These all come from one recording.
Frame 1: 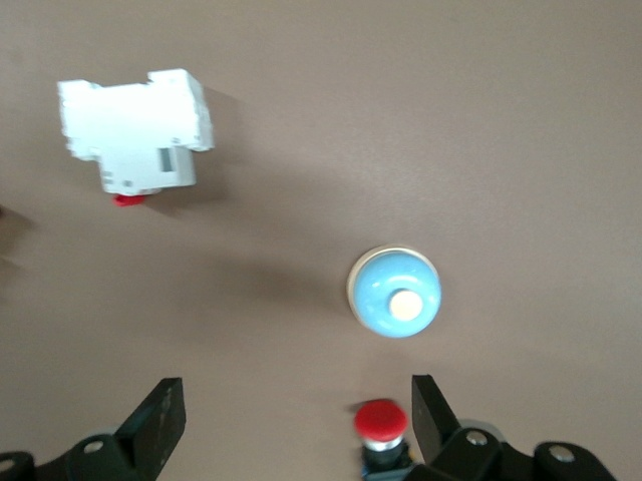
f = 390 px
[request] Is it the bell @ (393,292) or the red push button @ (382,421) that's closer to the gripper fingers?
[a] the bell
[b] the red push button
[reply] a
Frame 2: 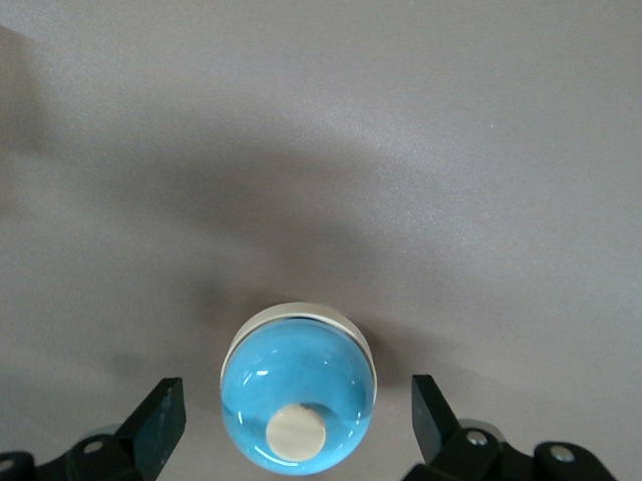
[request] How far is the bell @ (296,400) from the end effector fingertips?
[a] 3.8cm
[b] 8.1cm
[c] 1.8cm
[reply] a
